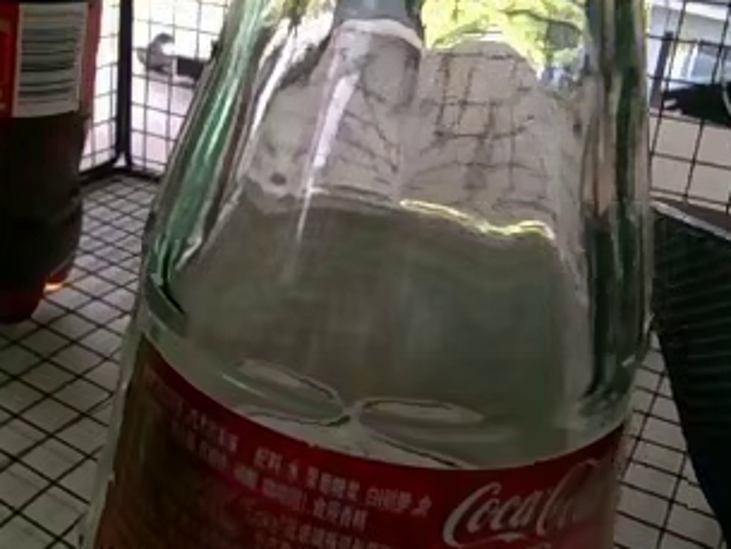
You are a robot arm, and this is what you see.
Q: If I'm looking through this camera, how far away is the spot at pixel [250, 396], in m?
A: ~0.080 metres
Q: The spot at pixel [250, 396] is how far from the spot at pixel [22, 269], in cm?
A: ~21.3 centimetres
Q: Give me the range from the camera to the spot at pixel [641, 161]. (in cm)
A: ~8.3 centimetres
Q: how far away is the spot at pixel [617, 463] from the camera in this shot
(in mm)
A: ~89 millimetres
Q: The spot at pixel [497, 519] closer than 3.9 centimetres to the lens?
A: nope
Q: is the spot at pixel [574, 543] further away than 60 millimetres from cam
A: yep
